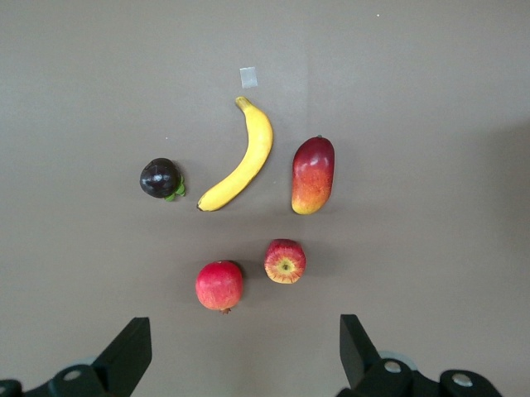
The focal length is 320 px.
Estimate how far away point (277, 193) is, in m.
0.53
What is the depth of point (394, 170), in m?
0.52
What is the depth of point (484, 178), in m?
0.52
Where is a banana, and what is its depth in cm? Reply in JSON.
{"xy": [257, 149], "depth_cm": 48.7}
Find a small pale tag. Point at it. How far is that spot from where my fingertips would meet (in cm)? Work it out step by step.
Where the fingertips would meet: pixel (247, 323), depth ≈ 16.4 cm
Small pale tag: pixel (248, 78), depth ≈ 49.7 cm
Ahead = object depth - fingertip depth = 49.7 - 16.4 = 33.3 cm
Right of the fingertips ≈ -2.0 cm
Down from the fingertips ≈ -25.4 cm
Distance = √(ahead² + right² + down²) = √(33.3² + (-2.0)² + (-25.4)²) = 41.9 cm
